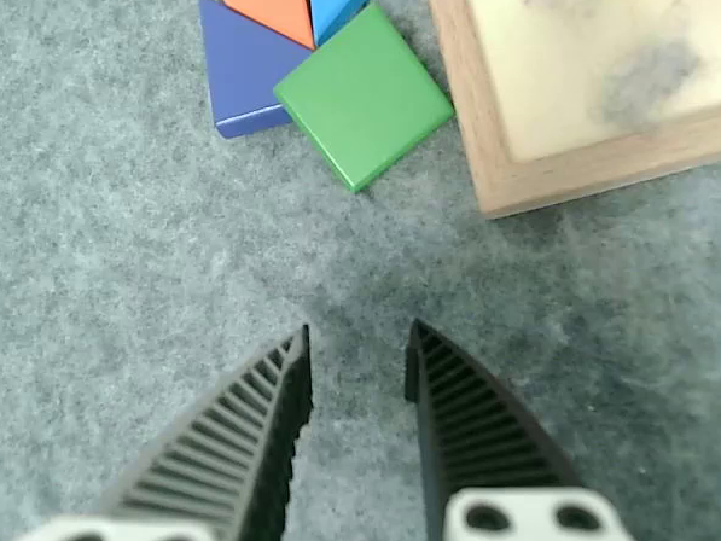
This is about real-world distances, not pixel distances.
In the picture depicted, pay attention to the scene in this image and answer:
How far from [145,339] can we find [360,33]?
106 millimetres

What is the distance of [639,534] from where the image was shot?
0.401 feet

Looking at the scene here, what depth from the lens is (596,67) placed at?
138 mm

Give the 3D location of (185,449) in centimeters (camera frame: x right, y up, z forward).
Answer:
(-2.9, -3.0, 9.0)

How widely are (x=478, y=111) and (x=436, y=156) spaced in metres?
0.016

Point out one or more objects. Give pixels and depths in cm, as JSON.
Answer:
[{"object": "green square", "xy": [365, 97], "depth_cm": 14.3}]

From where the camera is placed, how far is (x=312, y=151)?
0.157 meters

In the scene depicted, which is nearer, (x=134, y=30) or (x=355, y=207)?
(x=355, y=207)

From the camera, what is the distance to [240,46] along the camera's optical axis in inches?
6.45

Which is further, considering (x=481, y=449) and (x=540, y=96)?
(x=540, y=96)

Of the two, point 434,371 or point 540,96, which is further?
point 540,96

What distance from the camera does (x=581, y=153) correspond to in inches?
5.12

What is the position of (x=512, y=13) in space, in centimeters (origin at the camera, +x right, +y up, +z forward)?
(4.0, 6.8, 14.6)

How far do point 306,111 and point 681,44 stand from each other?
0.094m

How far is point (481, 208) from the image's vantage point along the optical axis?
13.4cm

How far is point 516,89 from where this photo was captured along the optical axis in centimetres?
14.3

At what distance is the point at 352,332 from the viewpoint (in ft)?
0.480

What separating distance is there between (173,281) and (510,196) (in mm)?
100
